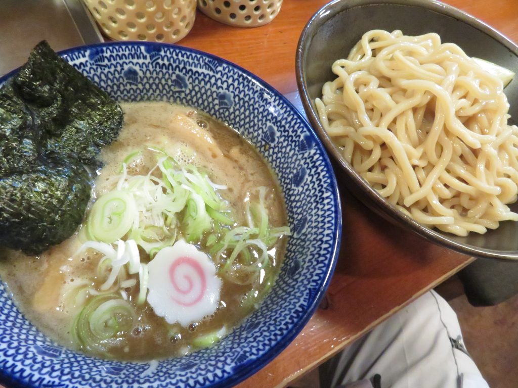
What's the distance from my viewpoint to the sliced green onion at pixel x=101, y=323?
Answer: 22.9 cm
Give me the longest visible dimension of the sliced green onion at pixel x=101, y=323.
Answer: 3.2 cm
